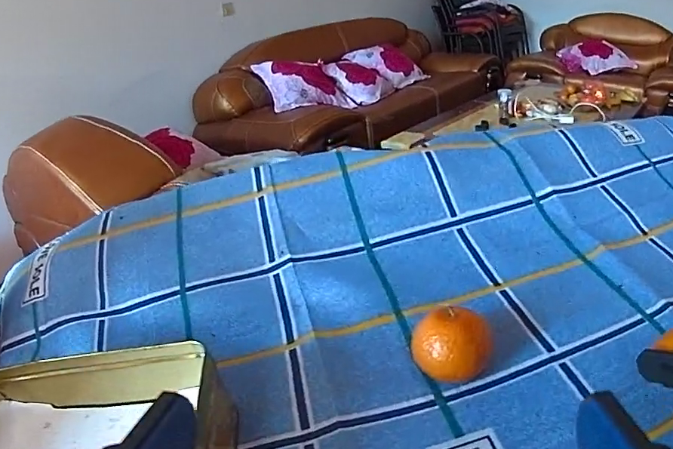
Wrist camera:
[request] Suppose I mirror this picture across its horizontal axis. Would the blue checked cloth near <579, 237> then appear on the left or right?
[reply] right
[request] Which half, top or bottom, does the blue checked cloth near <579, 237> occupy after the frame is given a three-quarter turn clockwise?
[reply] top
